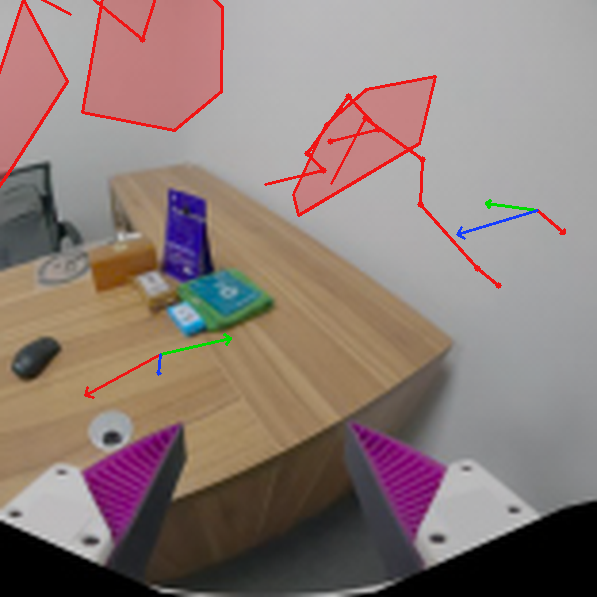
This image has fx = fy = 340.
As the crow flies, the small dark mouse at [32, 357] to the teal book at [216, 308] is 360 mm.
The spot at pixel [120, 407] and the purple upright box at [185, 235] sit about 388 mm from each other.
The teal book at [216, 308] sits 619 mm from the camera.
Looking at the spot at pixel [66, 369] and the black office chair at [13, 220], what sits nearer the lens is the spot at pixel [66, 369].
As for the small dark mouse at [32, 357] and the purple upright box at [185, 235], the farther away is the purple upright box.
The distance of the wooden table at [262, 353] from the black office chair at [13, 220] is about 1277 mm.
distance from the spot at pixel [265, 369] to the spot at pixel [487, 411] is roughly 615 mm
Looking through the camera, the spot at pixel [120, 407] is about 433 mm away.
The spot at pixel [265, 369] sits 554 mm from the camera.
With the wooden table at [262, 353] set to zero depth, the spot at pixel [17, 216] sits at 421 mm.
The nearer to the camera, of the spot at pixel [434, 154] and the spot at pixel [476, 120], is the spot at pixel [476, 120].
